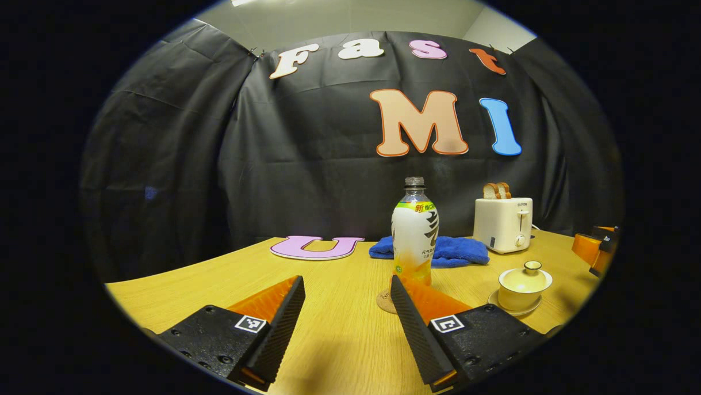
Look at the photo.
In terms of distance to the camera, between the spot at <454, 289> and the spot at <374, 117> the larger belongs to the spot at <374, 117>.
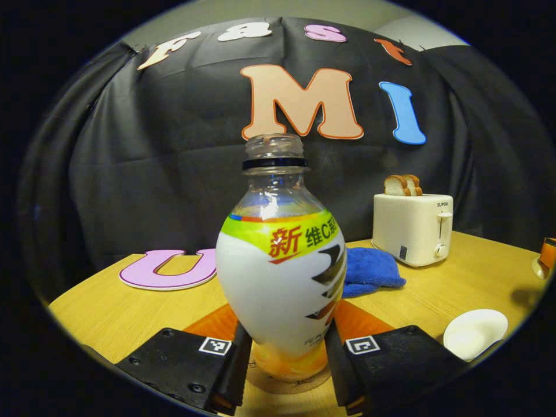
In terms of distance to the camera, between the spot at <384, 154> and the spot at <136, 178> the larger belongs to the spot at <384, 154>.
